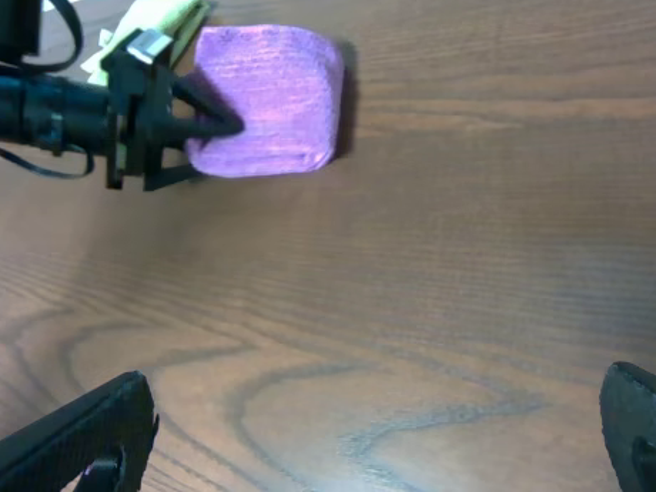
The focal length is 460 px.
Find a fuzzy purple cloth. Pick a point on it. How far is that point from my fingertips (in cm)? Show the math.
Where the fingertips would meet: at (365, 403), depth ~ 9.5 cm
Fuzzy purple cloth: at (271, 69), depth ~ 37.2 cm
Ahead = object depth - fingertip depth = 37.2 - 9.5 = 27.7 cm
Right of the fingertips ~ -7.6 cm
Down from the fingertips ~ -16.7 cm
Total distance = sqrt(ahead**2 + right**2 + down**2) = sqrt(27.7**2 + (-7.6)**2 + (-16.7)**2) = 33.2 cm
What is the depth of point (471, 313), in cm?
27.5
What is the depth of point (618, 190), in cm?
27.1
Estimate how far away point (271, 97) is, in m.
0.38
